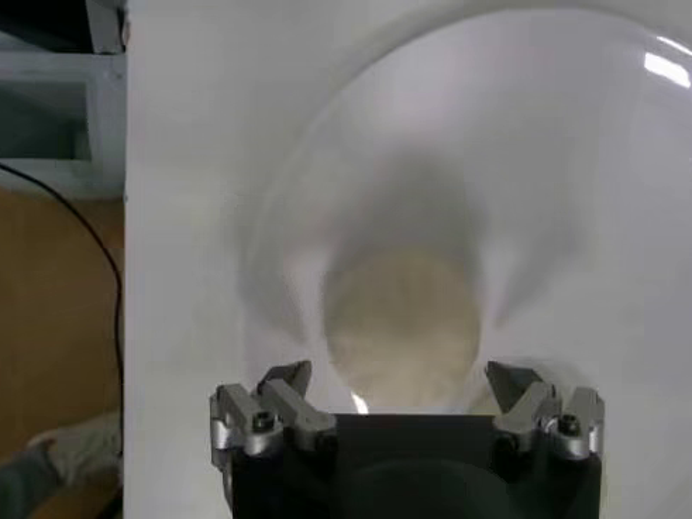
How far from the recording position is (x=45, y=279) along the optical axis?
1017 mm

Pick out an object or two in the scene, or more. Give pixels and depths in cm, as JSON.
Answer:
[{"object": "bun", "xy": [402, 327], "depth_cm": 24.9}]

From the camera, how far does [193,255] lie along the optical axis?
0.856 feet

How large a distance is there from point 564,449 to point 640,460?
15.7 cm

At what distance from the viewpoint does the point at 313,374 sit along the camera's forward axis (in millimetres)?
254

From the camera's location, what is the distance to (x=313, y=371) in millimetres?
253

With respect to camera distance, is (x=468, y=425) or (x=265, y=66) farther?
(x=265, y=66)

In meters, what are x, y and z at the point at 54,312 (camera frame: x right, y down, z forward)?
(-0.611, 0.111, 1.018)

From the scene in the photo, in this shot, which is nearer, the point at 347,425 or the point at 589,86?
the point at 347,425

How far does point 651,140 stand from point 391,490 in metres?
0.228

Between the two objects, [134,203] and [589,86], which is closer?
[589,86]

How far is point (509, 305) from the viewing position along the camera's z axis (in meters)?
0.252

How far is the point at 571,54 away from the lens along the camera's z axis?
0.233 meters

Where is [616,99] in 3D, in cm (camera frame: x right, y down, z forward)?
(14.3, -8.5, 23.7)

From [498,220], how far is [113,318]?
96.2cm

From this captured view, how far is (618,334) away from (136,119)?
11.44 inches

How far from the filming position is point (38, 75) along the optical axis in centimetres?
78.1

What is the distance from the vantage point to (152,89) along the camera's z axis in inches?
10.28
